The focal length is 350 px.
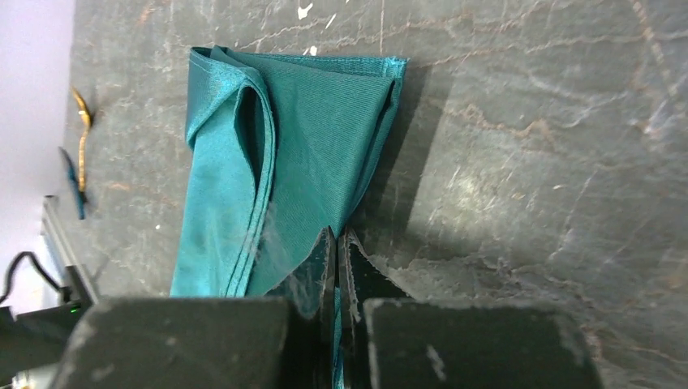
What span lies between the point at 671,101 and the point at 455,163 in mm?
61

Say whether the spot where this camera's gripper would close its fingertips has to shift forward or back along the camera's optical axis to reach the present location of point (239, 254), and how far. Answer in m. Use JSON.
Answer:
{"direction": "forward", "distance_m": 0.052}

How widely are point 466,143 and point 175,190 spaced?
0.791ft

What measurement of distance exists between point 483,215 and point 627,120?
0.163ft

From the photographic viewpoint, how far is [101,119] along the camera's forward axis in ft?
1.358

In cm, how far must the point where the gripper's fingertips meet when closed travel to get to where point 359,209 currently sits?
2.0

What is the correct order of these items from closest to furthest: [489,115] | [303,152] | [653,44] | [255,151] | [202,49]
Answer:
[653,44]
[489,115]
[303,152]
[255,151]
[202,49]

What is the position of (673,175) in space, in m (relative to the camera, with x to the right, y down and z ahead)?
(0.089, -0.005, 0.093)

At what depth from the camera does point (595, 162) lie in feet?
0.342

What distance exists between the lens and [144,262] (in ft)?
1.087

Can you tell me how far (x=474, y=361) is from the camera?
0.031 meters

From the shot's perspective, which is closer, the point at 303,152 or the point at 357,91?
the point at 357,91

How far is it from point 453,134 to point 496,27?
39mm

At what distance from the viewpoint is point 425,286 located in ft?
0.462

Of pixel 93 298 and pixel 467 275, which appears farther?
pixel 93 298

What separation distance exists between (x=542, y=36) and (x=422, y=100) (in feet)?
0.148

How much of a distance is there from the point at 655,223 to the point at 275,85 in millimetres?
159

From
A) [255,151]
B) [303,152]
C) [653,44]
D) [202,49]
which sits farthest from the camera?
[202,49]

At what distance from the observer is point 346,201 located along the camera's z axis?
0.148m

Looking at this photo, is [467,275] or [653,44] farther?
[467,275]

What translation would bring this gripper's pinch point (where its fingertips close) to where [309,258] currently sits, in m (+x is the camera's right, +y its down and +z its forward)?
(-0.008, 0.002, -0.042)

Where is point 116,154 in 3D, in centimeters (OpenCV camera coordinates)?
(-24.7, -4.5, 38.1)

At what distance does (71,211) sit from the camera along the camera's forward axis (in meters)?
0.505

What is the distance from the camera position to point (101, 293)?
41.9cm

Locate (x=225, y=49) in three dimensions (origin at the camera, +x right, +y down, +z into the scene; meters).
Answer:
(-0.073, -0.091, 0.218)

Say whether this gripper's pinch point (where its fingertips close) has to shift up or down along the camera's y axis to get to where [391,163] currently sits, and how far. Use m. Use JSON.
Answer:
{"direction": "up", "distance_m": 0.031}

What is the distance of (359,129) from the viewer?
14.1 centimetres
